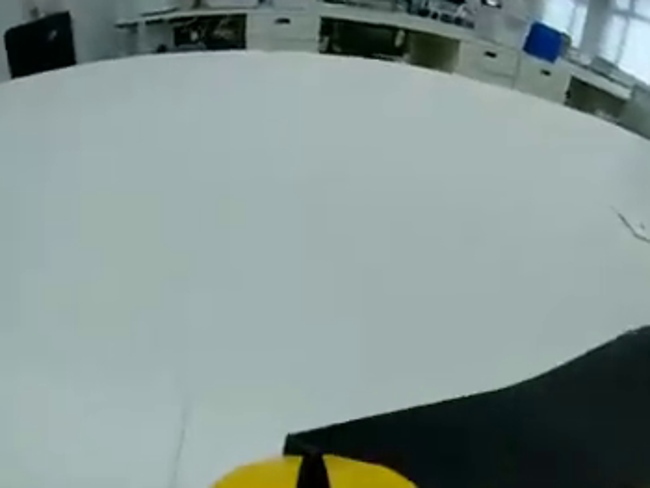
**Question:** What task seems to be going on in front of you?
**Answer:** No clear task is visible

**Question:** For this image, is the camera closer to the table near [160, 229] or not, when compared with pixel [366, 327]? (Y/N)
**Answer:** N

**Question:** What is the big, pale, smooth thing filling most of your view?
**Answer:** A white tabletop

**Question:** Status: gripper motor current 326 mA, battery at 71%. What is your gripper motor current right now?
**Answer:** My gripper motor current is 326 mA.

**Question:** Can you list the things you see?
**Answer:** I see a large white surface, a dark shape at the lower right, a yellow part at the bottom edge, and a counter with drawers, a blue object and windows in the background.

